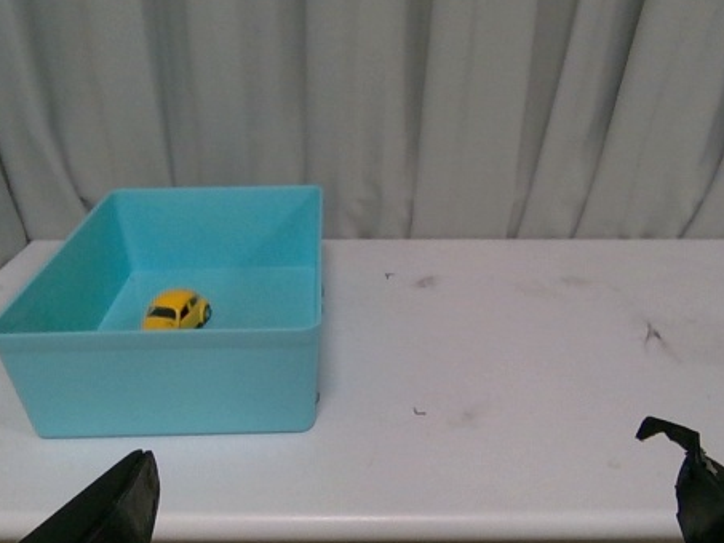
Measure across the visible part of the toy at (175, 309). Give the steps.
Actual size ≈ 6.1 cm
Endpoints: (147, 310), (209, 308)
Apparent size = √((209 − 147)² + (310 − 308)²) = 62 px
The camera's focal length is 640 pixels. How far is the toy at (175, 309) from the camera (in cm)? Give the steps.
Depth = focal length × actual size / apparent size = 640 × 6.1 / 62 = 63.0 cm
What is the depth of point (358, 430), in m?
0.499
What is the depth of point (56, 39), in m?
0.659
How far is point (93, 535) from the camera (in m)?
0.080
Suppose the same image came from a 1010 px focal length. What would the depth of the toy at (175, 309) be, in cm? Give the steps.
Depth = focal length × actual size / apparent size = 1010 × 6.1 / 62 = 99.4 cm
